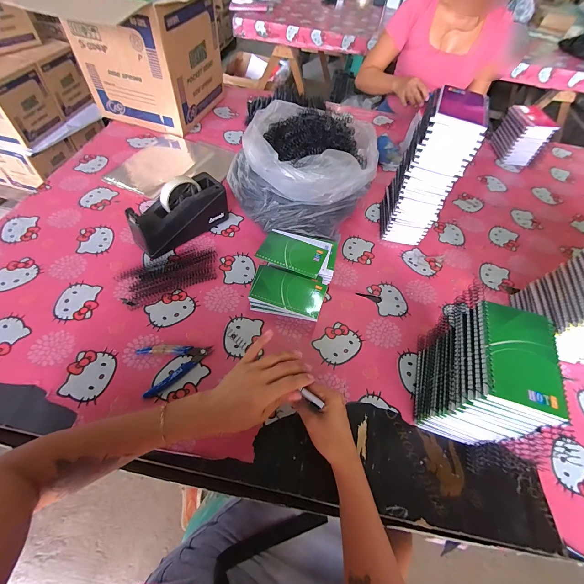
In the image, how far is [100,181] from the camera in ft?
2.44

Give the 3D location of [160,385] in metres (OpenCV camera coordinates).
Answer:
(-0.211, 0.150, 0.462)

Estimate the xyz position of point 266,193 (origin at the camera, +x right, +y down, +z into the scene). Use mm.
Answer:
(-54, -206, 606)

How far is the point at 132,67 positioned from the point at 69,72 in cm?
154.4

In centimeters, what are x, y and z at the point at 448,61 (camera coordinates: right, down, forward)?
(59.8, -88.1, 109.9)

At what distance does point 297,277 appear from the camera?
1.853 feet

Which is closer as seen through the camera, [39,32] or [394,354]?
[394,354]

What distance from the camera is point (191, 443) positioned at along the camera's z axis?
0.42 meters

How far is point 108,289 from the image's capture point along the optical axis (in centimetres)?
56.2

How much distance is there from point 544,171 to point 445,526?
3.571 feet

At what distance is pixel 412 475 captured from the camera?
42.9 cm

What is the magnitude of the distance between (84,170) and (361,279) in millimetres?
782

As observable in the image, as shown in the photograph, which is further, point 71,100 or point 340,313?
point 71,100

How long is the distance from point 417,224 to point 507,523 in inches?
21.10

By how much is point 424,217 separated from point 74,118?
7.659 ft

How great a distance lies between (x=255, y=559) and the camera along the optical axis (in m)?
0.46

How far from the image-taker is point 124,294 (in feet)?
1.82

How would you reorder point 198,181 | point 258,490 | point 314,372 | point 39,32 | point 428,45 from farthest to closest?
1. point 39,32
2. point 428,45
3. point 198,181
4. point 314,372
5. point 258,490

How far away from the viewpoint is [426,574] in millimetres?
1104

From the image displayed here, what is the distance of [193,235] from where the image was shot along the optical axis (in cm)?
64.7

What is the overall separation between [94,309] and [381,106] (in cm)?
135.8

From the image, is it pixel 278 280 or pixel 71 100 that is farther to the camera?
pixel 71 100

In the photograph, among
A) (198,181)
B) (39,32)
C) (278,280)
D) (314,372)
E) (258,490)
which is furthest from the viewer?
(39,32)
